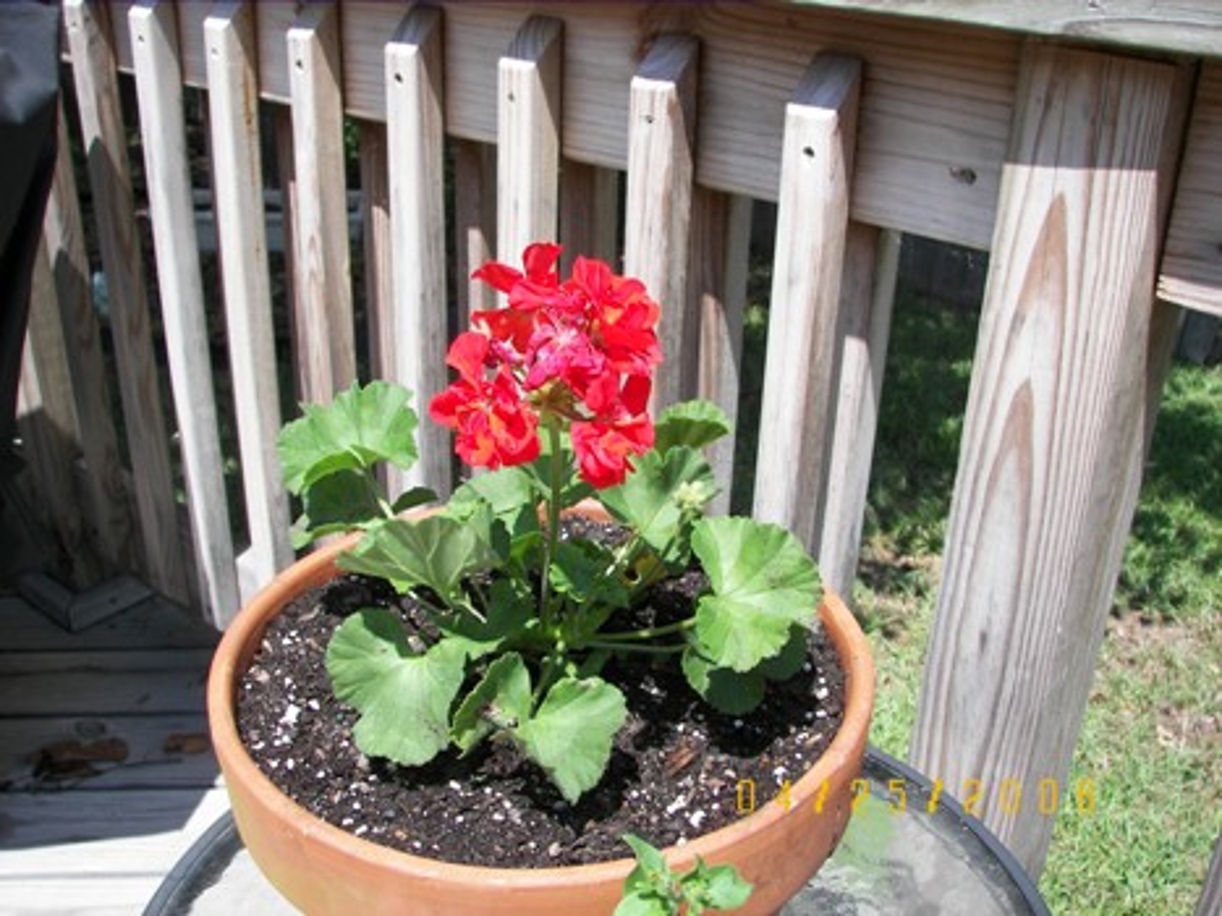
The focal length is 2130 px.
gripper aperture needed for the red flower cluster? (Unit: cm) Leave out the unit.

10.0

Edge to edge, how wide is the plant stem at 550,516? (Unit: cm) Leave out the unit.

0.4

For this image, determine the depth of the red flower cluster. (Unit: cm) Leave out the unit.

83.4

